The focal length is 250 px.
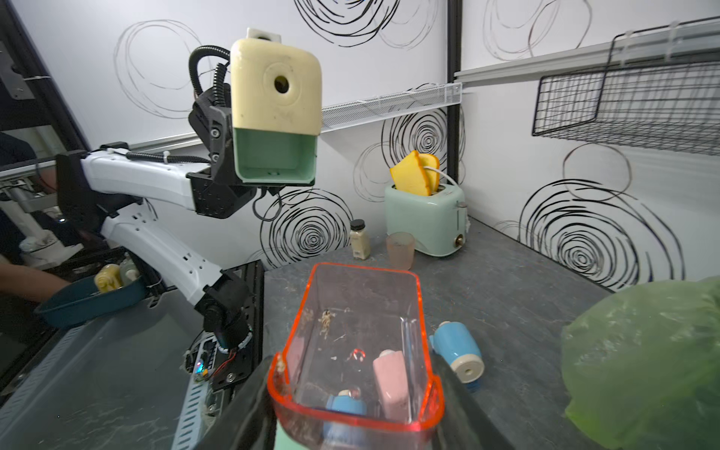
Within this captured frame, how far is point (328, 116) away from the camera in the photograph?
0.682 m

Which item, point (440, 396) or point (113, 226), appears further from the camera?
point (113, 226)

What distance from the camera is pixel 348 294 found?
0.444 ft

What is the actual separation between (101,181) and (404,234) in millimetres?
606

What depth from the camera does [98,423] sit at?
0.440 m

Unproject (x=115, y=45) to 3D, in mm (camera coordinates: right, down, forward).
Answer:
(-520, -366, 551)

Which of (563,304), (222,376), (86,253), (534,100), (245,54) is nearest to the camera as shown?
(245,54)

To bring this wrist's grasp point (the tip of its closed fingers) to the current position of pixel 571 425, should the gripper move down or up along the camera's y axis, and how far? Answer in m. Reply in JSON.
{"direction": "down", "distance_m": 0.203}

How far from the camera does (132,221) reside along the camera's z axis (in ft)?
1.412

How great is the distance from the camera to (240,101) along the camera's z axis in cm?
14.4

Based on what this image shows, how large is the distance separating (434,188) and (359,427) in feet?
2.221

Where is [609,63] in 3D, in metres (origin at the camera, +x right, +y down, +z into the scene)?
(0.440, -0.257, 0.430)

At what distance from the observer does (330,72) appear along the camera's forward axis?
27.67 inches

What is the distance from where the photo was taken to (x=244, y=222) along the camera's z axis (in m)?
0.778

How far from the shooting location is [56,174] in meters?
0.386

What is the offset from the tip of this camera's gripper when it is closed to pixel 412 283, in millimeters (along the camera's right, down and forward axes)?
(30, -22, 34)

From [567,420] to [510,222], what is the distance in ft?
1.687

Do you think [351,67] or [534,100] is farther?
[351,67]

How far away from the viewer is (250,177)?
17.4 centimetres

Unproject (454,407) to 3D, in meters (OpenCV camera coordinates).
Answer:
(0.028, 0.048, 0.070)

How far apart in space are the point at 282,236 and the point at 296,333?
2.472ft

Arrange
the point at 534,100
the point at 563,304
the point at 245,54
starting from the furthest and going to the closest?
the point at 534,100
the point at 563,304
the point at 245,54

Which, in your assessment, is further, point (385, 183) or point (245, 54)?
point (385, 183)

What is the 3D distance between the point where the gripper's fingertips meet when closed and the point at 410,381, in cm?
3.1

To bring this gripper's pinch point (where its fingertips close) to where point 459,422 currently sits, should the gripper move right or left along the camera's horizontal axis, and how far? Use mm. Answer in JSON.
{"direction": "right", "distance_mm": 28}

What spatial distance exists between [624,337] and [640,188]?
39.5cm

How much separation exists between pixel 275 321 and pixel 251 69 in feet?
1.802
